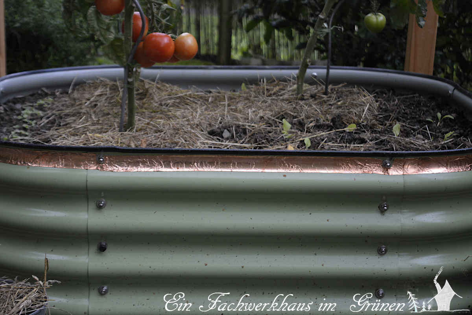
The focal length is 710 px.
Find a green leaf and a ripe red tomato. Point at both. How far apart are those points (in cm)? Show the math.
Green leaf: pixel (115, 51), depth ~ 137.8 cm
Ripe red tomato: pixel (158, 47), depth ~ 134.3 cm
Offset across the image ~ 8.8 cm
Depth offset = 137.8 - 134.3 = 3.5 cm
Straight-line distance = sqrt(offset across the image**2 + depth offset**2) = sqrt(8.8**2 + 3.5**2) = 9.5 cm
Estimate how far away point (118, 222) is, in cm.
114.6
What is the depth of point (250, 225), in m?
1.150
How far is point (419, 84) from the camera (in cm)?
167.0
